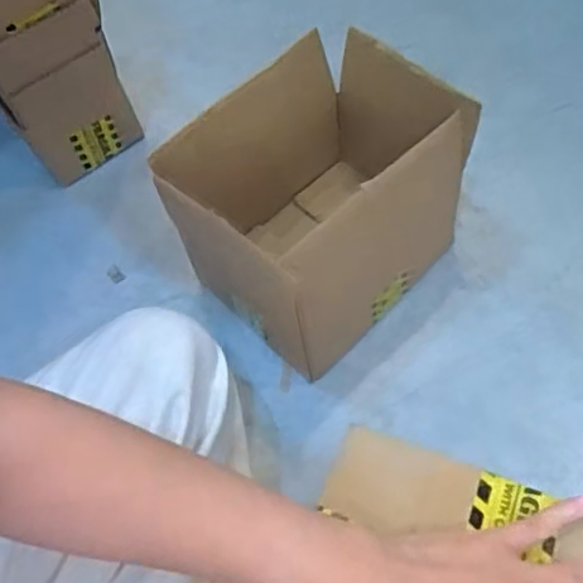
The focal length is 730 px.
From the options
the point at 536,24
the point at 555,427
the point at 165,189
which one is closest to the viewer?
the point at 165,189

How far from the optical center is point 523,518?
1.372 ft

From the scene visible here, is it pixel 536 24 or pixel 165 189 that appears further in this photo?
pixel 536 24

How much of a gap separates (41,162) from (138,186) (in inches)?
4.15

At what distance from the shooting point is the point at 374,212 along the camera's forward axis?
54.8cm

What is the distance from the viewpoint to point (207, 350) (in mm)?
560

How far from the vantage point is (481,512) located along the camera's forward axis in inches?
16.68

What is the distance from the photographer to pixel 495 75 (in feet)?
2.599

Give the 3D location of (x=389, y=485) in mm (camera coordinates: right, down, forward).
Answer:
(56, 106, 431)

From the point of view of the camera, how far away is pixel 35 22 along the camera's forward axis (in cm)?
57.8

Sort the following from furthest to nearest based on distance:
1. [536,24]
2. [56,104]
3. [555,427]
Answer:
[536,24] > [56,104] > [555,427]

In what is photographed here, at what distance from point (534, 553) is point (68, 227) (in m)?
0.512

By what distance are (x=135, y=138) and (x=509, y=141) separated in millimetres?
403

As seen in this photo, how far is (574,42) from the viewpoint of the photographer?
0.812m

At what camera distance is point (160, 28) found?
37.36 inches

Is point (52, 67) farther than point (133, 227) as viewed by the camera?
No

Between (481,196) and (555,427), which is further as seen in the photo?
(481,196)

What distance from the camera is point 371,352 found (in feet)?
2.159

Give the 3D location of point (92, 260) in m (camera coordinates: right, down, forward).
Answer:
(-0.190, -0.034, 0.712)

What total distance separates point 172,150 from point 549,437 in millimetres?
386

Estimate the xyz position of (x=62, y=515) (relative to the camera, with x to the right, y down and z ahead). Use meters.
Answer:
(-0.106, 0.101, 0.363)

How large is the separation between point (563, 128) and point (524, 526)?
0.489 m

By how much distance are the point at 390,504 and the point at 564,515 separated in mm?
93
